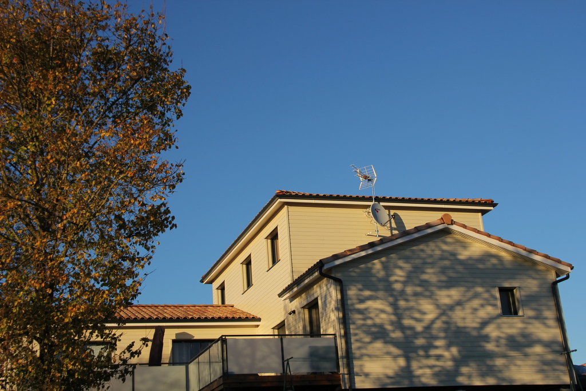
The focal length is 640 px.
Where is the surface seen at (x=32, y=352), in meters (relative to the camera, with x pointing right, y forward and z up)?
(-5.13, 12.55, -3.10)

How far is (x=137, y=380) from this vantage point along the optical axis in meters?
17.1

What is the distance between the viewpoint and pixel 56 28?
569 inches

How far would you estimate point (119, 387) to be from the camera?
16938 millimetres

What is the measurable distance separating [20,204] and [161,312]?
9.34 metres

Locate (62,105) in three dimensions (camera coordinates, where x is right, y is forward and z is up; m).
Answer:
(-5.20, 14.37, 2.04)

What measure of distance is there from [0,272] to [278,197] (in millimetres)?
9374

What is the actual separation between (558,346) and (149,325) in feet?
40.2

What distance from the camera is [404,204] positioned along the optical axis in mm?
21297

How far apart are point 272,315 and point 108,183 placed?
29.2 feet

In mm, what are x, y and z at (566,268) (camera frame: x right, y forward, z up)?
(7600, 17750, -2021)

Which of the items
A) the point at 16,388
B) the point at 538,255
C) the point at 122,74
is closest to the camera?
the point at 16,388

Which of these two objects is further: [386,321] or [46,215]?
[386,321]

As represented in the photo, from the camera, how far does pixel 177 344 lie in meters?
20.8

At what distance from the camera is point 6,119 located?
44.1 feet

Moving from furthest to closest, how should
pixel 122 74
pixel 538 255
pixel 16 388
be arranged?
pixel 538 255 → pixel 122 74 → pixel 16 388

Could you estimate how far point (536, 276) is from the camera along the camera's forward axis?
58.4 feet

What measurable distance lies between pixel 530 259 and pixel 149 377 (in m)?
11.0

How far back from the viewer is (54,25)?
14.5 m

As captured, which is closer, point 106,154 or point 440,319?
point 106,154

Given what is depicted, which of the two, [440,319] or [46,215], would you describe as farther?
[440,319]

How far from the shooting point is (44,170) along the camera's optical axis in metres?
13.6

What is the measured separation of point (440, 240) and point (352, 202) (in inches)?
159
